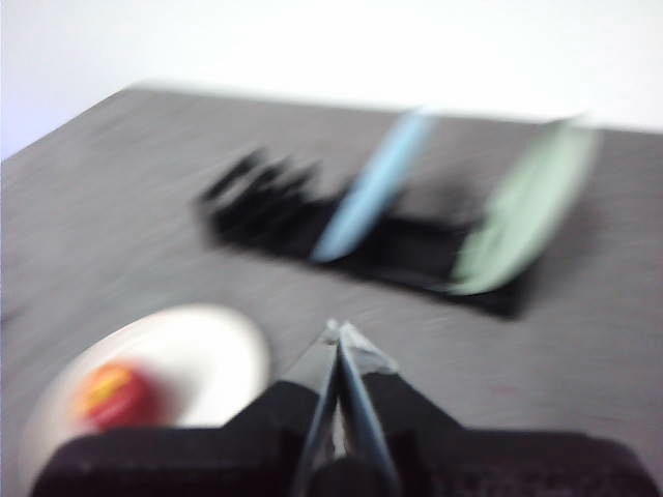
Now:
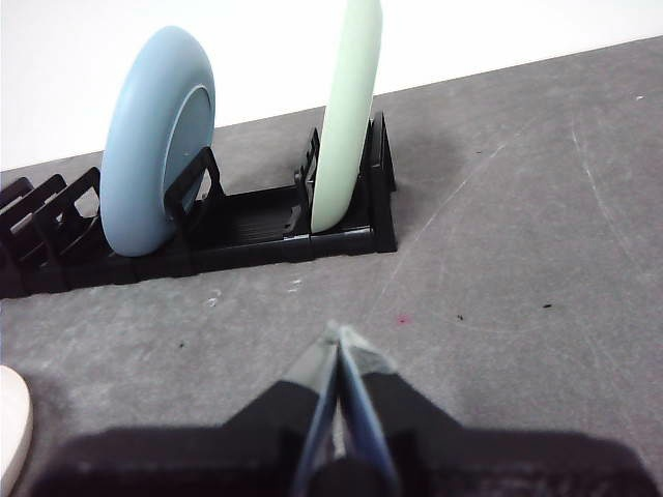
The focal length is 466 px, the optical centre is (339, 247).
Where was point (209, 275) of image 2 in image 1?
[365, 287]
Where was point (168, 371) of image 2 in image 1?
hidden
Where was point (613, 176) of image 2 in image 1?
out of view
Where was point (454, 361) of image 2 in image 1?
hidden
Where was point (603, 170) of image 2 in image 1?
out of view
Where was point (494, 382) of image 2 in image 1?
hidden
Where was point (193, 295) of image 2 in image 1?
[352, 301]
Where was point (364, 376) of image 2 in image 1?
on the gripper
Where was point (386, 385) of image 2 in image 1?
on the gripper
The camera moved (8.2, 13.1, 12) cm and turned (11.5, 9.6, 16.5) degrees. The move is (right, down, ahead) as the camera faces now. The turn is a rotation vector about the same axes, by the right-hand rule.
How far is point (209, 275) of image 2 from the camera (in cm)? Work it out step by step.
Match in image 1: (365, 287)
Lens distortion: small
Corrected for the turn = (365, 287) rotated by (-11.5, -9.6, -16.5) degrees = (312, 385)
Shift in y = 385 - 275 = 110 px
Pixels from centre = 385 - 247 = 138 px
Depth = (focal length × move down - pixels from centre × move ahead) / shift = (466 × 13.1 - 138 × 12) / 110 = (6104.6 - 1656) / 110 = 4448.6 / 110 = 40.4 cm
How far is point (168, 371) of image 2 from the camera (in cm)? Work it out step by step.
Match in image 1: hidden, so can't triangulate
Depth by eye ≈ 31.7 cm
